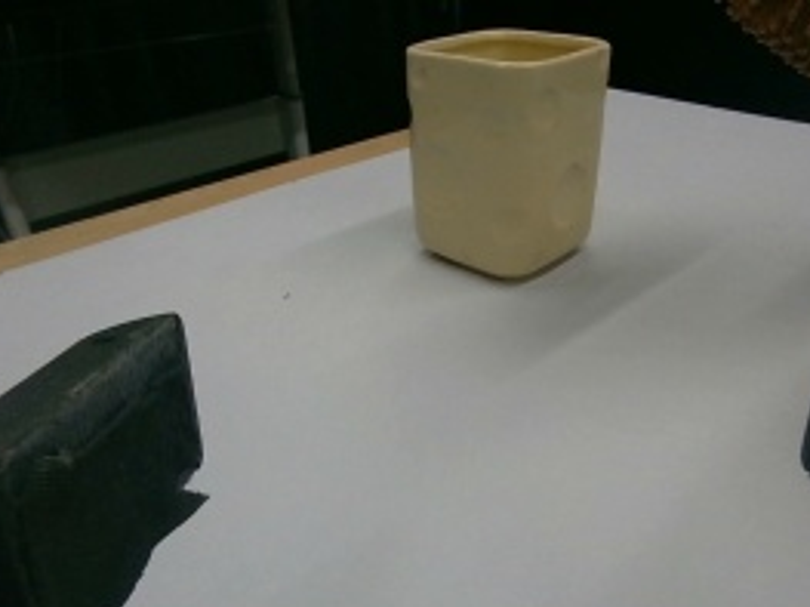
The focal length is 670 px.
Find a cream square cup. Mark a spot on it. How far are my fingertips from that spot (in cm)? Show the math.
Where the fingertips would meet: at (515, 382), depth: about 11.2 cm
Cream square cup: at (503, 84), depth: about 29.6 cm
Forward = object depth - fingertip depth = 29.6 - 11.2 = 18.4 cm
Right of the fingertips: about 1.1 cm
Down from the fingertips: about -12.8 cm
Straight-line distance = sqrt(forward^2 + right^2 + down^2) = sqrt(18.4^2 + 1.1^2 + (-12.8)^2) = 22.4 cm
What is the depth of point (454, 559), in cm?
21.0
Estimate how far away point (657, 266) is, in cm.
37.5
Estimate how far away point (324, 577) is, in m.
0.20
